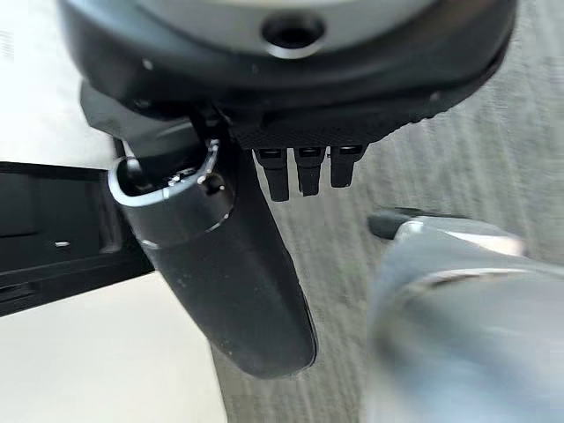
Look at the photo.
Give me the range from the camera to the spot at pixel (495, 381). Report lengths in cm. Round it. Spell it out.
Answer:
Thirteen centimetres
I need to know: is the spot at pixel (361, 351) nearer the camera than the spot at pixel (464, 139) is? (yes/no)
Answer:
No
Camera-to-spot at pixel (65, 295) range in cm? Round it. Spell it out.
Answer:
Fifty centimetres
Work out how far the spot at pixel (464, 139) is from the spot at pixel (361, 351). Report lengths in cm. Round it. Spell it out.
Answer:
Fifty centimetres
